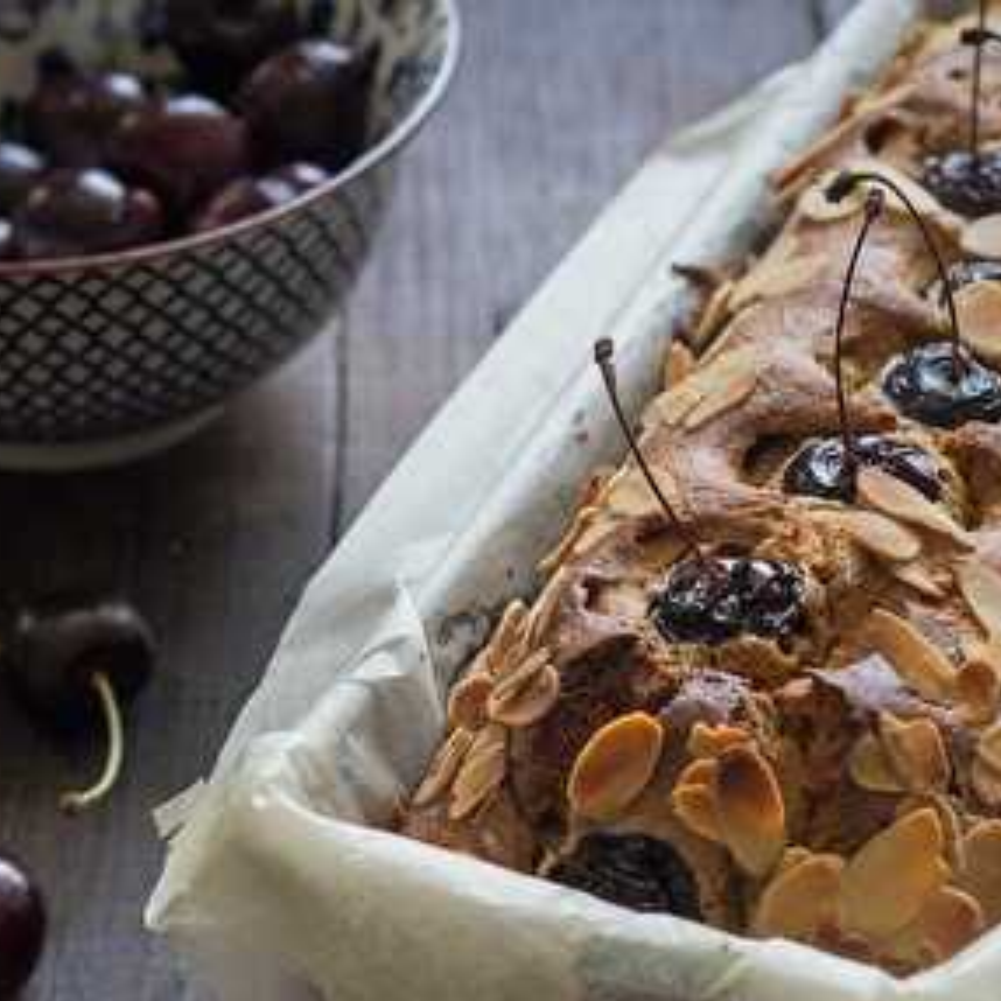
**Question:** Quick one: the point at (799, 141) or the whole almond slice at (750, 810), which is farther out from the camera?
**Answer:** The point at (799, 141) is deeper.

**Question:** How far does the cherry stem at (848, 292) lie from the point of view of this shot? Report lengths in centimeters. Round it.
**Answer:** It's about 60 cm away.

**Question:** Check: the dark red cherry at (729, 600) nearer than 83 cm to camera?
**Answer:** Yep.

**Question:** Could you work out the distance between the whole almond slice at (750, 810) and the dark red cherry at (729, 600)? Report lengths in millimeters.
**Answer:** It's about 37 mm.

